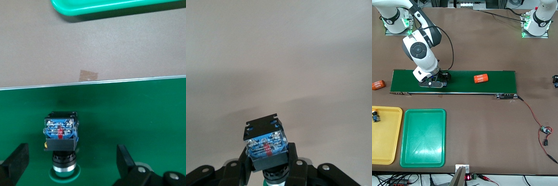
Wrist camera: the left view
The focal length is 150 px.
**Question:** Would you say the green cap @ column 64, row 177 is left or right of the gripper?
**Answer:** Left.

**Question:** As viewed from the wrist camera, by how much is the green cap @ column 64, row 177 above or below the gripper's line? Use inches.
**Answer:** Down: 1.7 inches.

**Question:** Teleop check — nudging the hand 0.91 inches forward, would it still be short of the green cap @ column 64, row 177? True or false?
**Answer:** False.

